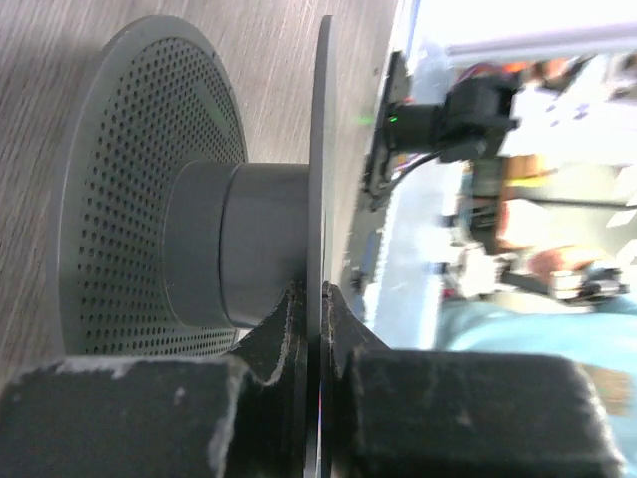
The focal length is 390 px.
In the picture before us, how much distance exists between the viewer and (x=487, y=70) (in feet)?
2.596

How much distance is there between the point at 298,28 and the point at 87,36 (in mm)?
189

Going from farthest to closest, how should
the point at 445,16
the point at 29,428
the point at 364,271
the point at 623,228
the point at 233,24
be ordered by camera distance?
1. the point at 623,228
2. the point at 445,16
3. the point at 364,271
4. the point at 233,24
5. the point at 29,428

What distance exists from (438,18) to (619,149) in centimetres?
41.7

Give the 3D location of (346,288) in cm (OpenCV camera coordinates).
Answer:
(3.4, 5.9, 47.2)

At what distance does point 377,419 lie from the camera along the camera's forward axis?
0.101 ft

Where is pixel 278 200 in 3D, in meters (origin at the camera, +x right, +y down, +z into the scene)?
(-0.016, -0.016, 0.161)

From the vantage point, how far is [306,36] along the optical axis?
1.094 ft

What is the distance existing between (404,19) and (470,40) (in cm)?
29.2

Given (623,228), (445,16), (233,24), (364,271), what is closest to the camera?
(233,24)

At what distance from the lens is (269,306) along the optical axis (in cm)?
16.3

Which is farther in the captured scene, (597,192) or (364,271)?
(597,192)

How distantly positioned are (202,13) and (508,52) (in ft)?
2.340

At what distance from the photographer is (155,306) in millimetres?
152

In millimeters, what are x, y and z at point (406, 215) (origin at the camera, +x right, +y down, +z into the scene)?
(147, -39, 657)

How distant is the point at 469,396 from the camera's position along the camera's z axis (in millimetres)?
32

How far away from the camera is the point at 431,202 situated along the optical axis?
816 millimetres

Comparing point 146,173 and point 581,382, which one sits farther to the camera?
point 146,173

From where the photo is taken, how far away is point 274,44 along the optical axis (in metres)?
0.295

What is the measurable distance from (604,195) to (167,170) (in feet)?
9.495

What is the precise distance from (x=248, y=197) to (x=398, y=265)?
517 millimetres

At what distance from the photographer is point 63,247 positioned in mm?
107

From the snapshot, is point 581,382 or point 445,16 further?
point 445,16
